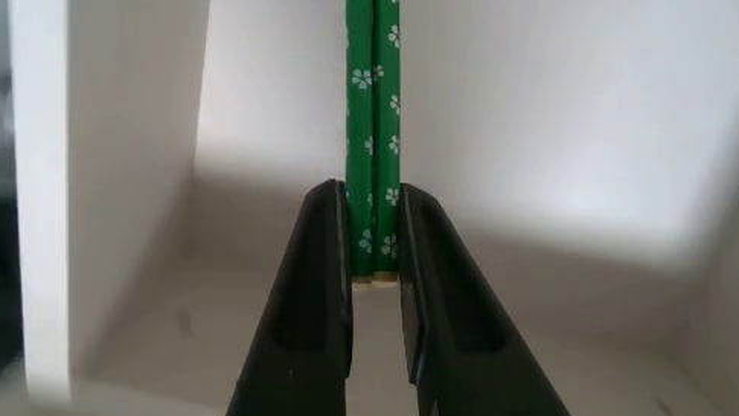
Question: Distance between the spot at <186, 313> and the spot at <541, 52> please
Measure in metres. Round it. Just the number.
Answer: 0.24

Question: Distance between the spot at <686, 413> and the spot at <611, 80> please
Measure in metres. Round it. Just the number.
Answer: 0.19

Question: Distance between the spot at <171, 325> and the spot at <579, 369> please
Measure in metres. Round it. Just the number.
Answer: 0.24

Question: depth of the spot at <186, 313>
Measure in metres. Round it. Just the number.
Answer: 0.27

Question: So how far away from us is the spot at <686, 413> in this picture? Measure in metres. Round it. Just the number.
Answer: 0.29

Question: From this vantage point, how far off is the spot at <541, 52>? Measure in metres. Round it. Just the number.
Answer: 0.28

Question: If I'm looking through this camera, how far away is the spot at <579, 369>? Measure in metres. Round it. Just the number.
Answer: 0.31

